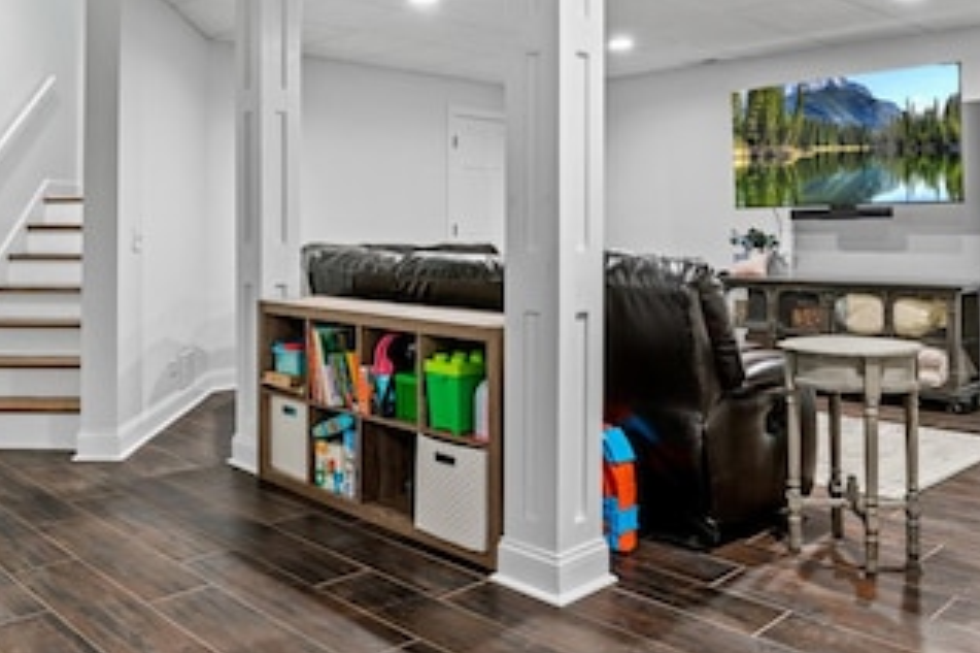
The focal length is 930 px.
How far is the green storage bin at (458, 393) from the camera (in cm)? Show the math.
Edge pixels: (454, 349), (454, 436)
Actual size ≈ 29.6 cm
Apparent size = 436 − 349 = 87 px
Depth = focal length × actual size ÷ apparent size = 930 × 29.6 ÷ 87 = 316.4 cm
